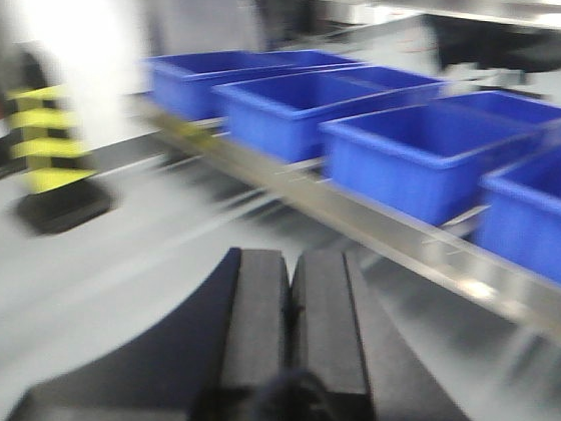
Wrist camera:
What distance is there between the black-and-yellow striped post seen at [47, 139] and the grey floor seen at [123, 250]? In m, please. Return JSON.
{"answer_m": 0.49}
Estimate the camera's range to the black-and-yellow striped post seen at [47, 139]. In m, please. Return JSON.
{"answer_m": 1.75}
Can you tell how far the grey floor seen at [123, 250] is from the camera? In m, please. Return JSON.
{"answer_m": 1.68}
